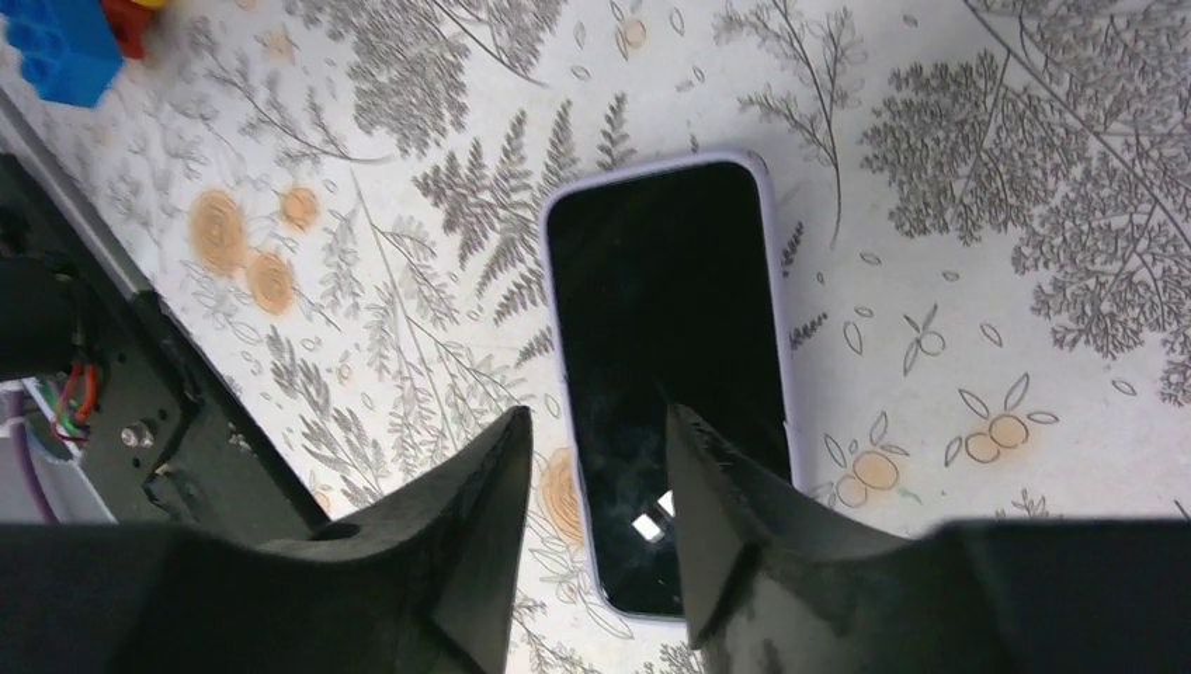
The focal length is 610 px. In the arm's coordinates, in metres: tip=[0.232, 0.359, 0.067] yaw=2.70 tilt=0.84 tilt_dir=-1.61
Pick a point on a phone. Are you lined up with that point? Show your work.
Phone: at (659, 238)
Spot straight below the gripper: (662, 383)
Error right in the image: about -0.001 m
Error up in the image: about 0.046 m
Image right, in the arm's axes = (cos(yaw), sin(yaw)) = (cos(2.70), sin(2.70)) = (-0.904, 0.427)
Image up, in the arm's axes = (-sin(yaw), cos(yaw)) = (-0.427, -0.904)
Move = error right * image right + error up * image up = -0.001 * (-0.904, 0.427) + 0.046 * (-0.427, -0.904) = (-0.019, -0.042) m
Target = tip + move = (0.232, 0.359) + (-0.019, -0.042) = (0.213, 0.317) m
Distance to move = sqrt((-0.019)^2 + (-0.042)^2) = 0.046 m
Lined up (within 0.02 m)? 0.046 >= 0.02, so no
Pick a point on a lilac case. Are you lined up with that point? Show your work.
Lilac case: at (627, 174)
Spot straight below the gripper: (662, 383)
Error right in the image: about -0.011 m
Error up in the image: about 0.066 m
Image right, in the arm's axes = (cos(yaw), sin(yaw)) = (cos(2.70), sin(2.70)) = (-0.904, 0.427)
Image up, in the arm's axes = (-sin(yaw), cos(yaw)) = (-0.427, -0.904)
Move = error right * image right + error up * image up = -0.011 * (-0.904, 0.427) + 0.066 * (-0.427, -0.904) = (-0.018, -0.064) m
Target = tip + move = (0.232, 0.359) + (-0.018, -0.064) = (0.214, 0.295) m
Distance to move = sqrt((-0.018)^2 + (-0.064)^2) = 0.066 m
Lined up (within 0.02 m)? 0.066 >= 0.02, so no
